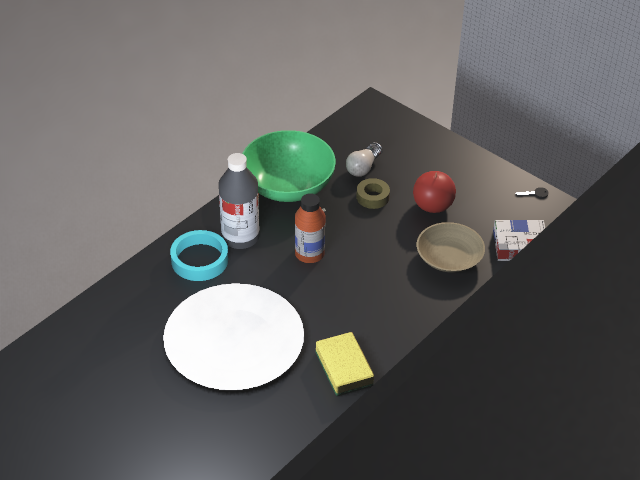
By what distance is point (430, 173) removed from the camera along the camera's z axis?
84.54 inches

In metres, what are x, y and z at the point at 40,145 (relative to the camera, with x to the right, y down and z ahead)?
(-0.809, -0.273, 3.644)

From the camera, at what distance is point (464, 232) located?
2.115 metres

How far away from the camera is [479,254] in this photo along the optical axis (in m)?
2.080

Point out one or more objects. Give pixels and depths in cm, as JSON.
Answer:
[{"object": "bowl", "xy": [290, 164], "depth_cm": 224.9}, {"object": "sponge", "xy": [344, 364], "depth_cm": 189.8}]

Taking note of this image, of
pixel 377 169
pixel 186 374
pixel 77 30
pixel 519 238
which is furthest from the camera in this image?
pixel 77 30

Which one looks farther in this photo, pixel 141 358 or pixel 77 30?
pixel 77 30

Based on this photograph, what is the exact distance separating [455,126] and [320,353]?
3.337ft

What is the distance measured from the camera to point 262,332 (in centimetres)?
197.1

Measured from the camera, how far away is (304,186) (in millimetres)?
2211

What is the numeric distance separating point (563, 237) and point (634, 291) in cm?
38.1

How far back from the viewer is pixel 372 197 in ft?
7.124

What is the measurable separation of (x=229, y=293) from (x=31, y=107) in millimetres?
1951

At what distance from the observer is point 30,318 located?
10.409ft

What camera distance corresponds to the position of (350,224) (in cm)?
215.1

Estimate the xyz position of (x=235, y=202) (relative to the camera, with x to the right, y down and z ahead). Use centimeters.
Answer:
(-13.6, -6.0, 203.1)

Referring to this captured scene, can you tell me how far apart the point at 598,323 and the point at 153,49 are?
8.479 feet

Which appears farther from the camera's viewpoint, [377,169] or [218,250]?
[377,169]
